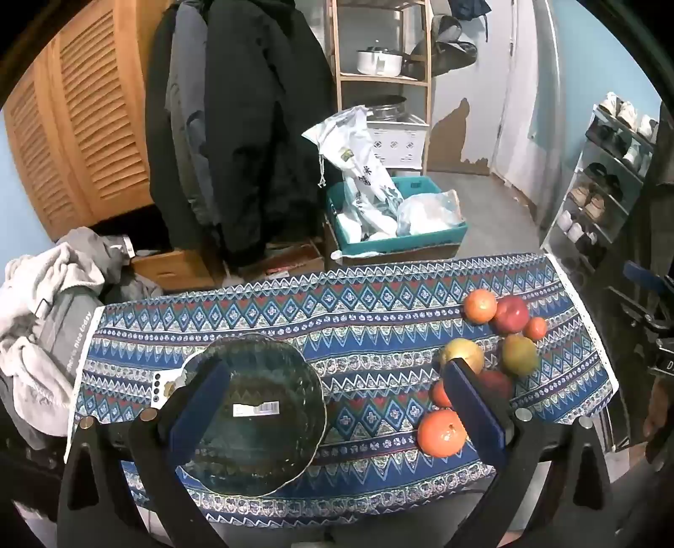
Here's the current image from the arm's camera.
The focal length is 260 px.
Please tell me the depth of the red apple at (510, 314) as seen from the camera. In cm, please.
37.4 centimeters.

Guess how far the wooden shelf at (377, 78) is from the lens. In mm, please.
585 millimeters.

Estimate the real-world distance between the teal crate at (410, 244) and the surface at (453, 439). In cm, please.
46.2 centimeters.

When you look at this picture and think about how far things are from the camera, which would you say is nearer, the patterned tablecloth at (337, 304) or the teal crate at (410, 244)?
The patterned tablecloth.

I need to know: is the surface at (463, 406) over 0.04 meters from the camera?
Yes.

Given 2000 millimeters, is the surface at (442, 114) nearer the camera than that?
Yes.

